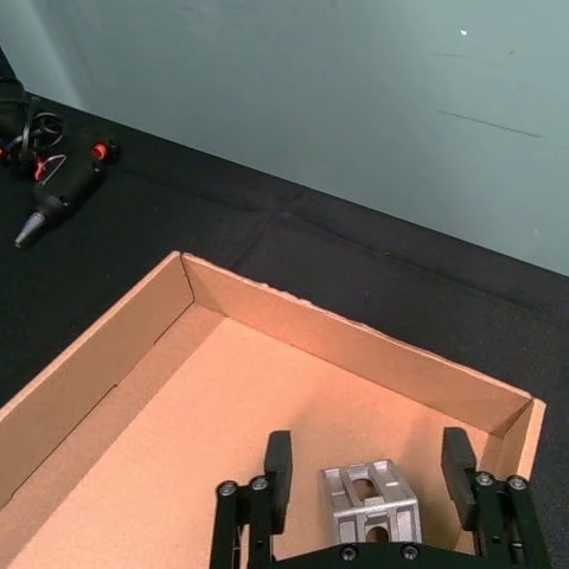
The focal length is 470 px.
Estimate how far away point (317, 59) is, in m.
0.597
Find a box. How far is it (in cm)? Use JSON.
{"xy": [97, 471], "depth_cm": 21.3}
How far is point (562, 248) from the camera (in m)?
0.607
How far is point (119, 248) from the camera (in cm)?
31.6
